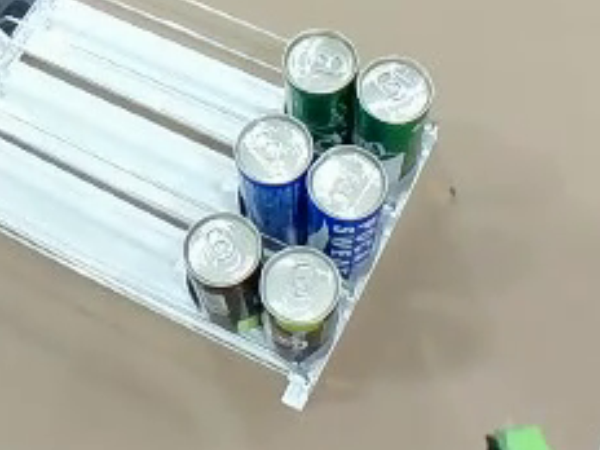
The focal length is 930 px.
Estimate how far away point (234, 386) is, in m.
0.68
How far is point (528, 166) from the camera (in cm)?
74.0
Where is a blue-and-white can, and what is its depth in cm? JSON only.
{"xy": [347, 179], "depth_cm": 59.3}
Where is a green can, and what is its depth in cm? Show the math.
Position in the image: (319, 63)
Endpoints: (288, 90), (353, 90)
Apparent size = 353 − 288 = 65 px
Physical size ≈ 4.3 cm
Distance = focal length × physical size / apparent size = 930 × 4.3 / 65 = 61.5 cm
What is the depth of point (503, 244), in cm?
71.5
